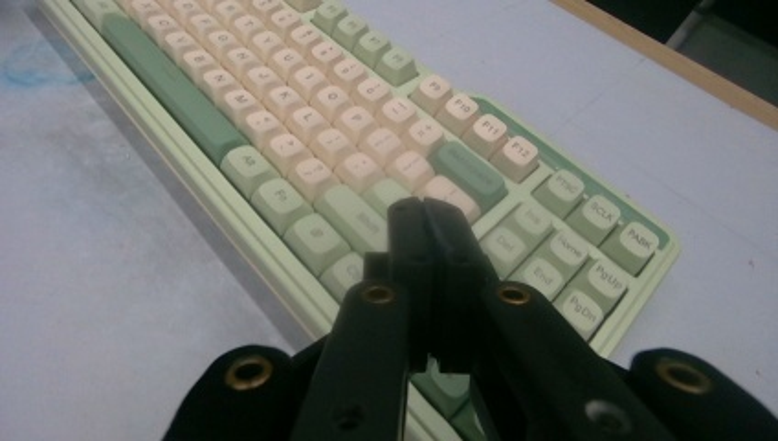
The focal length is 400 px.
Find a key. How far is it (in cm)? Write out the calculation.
Location: (367, 215)
Opposite edges: (342, 233), (369, 206)
Size in pixels = sqrt((369 - 342)^2 + (233 - 206)^2) = 38 px
True size ≈ 1.6 cm
Distance from the camera = focal length * true size / size in pixels = 400 * 1.6 / 38 = 16.8 cm
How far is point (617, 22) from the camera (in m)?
0.414
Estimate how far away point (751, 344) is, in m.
0.199
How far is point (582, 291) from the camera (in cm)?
16.1
